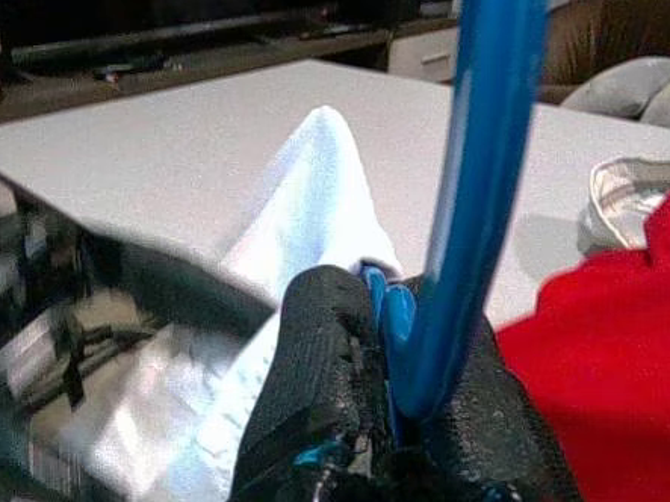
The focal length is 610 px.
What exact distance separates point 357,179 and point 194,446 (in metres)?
0.075

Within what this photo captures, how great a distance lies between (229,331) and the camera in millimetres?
173

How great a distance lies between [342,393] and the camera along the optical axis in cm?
6.1

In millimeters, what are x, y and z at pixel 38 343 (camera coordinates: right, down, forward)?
(-83, 26, 170)

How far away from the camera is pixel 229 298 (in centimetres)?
17.2

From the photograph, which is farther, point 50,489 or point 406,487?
point 50,489

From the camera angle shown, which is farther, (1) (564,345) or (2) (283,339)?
(1) (564,345)

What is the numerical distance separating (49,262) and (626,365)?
226mm

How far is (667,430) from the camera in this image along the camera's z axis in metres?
0.229

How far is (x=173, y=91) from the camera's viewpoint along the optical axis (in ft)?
2.980

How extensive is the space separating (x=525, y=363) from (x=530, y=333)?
0.055ft

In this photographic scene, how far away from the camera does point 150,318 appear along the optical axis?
179 mm

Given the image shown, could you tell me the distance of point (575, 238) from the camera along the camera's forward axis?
0.533 m

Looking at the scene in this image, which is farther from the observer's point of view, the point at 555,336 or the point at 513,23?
the point at 555,336

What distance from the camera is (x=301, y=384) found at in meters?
0.064

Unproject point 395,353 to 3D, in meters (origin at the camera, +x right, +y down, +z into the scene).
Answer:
(0.007, 0.011, 0.068)

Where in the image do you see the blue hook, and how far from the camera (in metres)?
(481, 154), 0.056 metres

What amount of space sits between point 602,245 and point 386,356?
45.7cm
